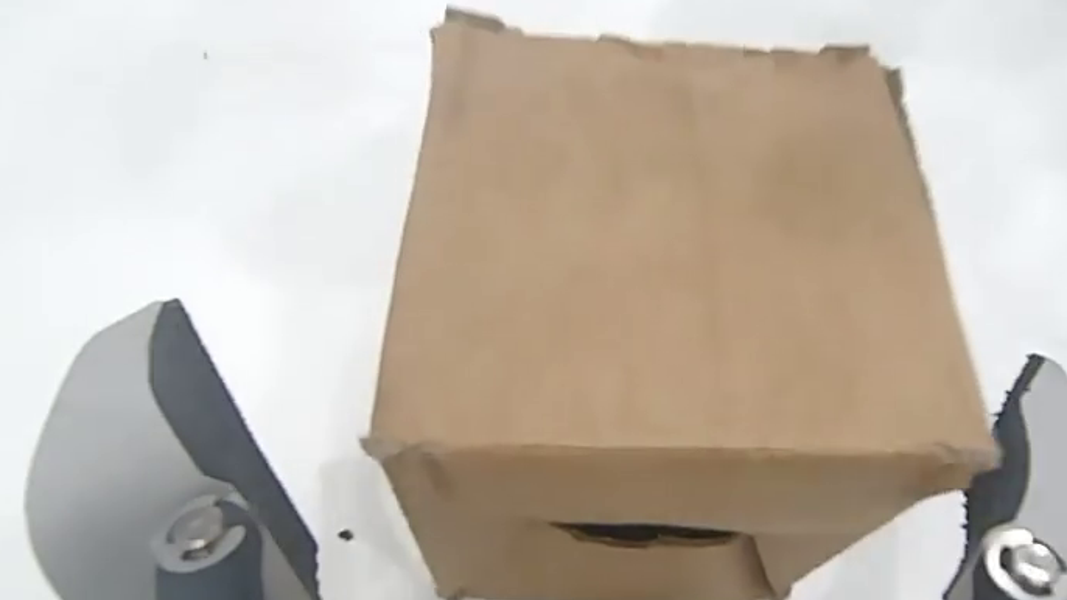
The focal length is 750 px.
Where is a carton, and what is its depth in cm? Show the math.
Pixel: (674, 300)
Endpoints: (390, 298), (969, 351)
Apparent span = √((969 - 390)² + (351 - 298)²) = 581 px
Actual span ≈ 7.6 cm
Distance = focal length × actual span / apparent span = 750 × 7.6 / 581 = 9.8 cm
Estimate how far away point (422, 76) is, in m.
0.228
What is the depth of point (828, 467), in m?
0.090
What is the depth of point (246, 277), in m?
0.188
